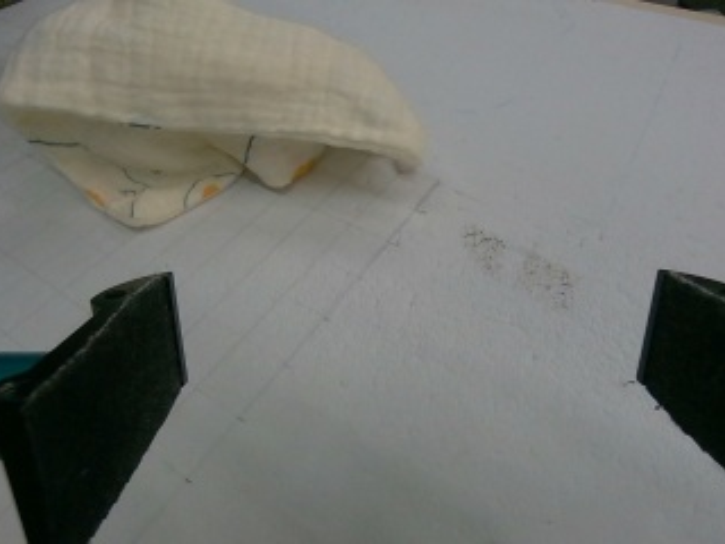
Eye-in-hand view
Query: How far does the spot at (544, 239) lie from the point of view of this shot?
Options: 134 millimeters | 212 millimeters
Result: 212 millimeters
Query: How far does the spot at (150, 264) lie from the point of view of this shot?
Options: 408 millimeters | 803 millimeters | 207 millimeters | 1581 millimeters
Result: 207 millimeters
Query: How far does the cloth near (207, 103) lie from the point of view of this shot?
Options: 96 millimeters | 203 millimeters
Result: 203 millimeters
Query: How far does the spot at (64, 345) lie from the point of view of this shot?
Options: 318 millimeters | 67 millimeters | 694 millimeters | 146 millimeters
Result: 67 millimeters
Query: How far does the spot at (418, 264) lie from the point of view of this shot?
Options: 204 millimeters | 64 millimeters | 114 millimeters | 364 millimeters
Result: 204 millimeters
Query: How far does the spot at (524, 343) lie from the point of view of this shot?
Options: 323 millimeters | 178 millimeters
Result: 178 millimeters
